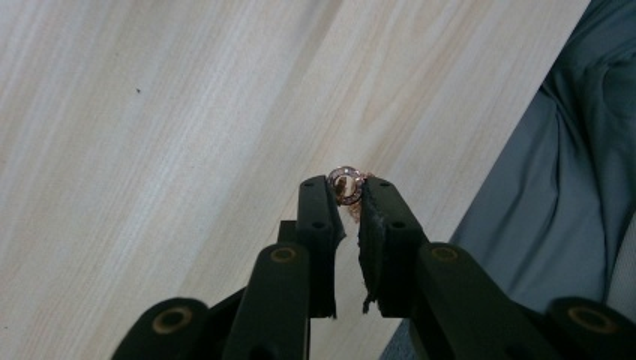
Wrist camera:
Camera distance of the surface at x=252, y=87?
Estimated at 6.1 in.
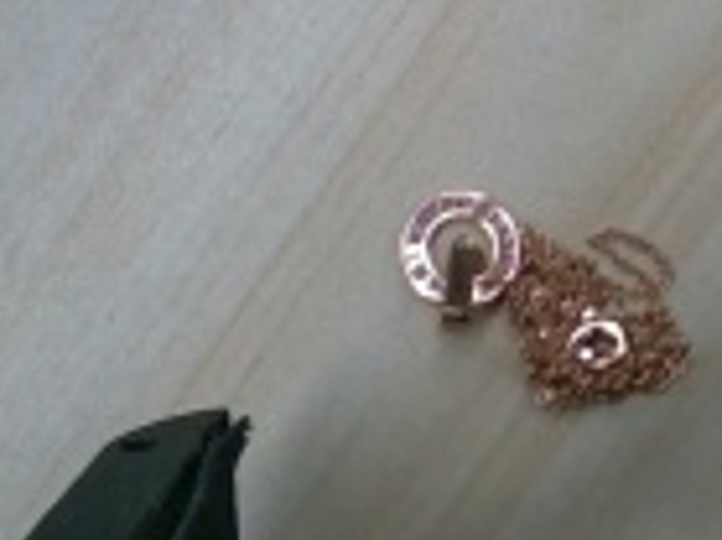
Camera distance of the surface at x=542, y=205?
Estimated at 4.8 in.
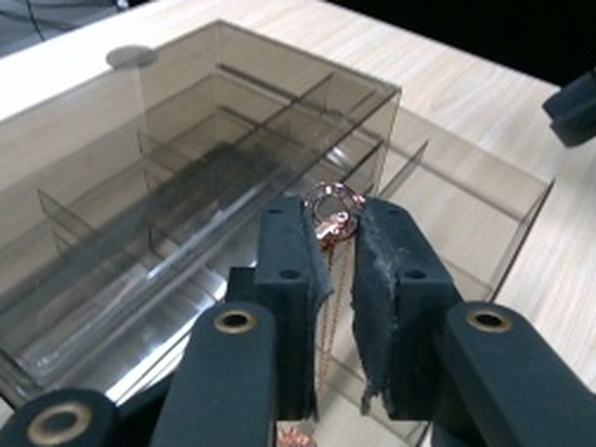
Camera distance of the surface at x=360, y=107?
Estimated at 11.0 in.
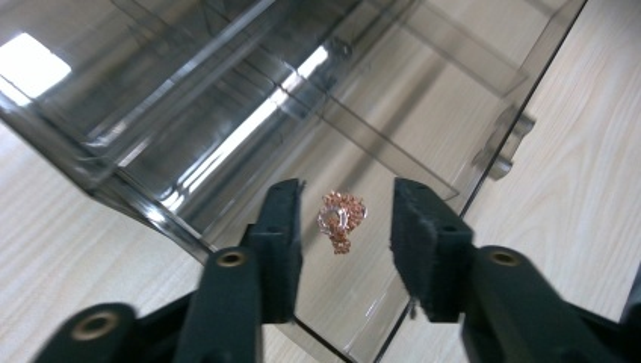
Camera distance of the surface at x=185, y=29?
Estimated at 9.4 in.
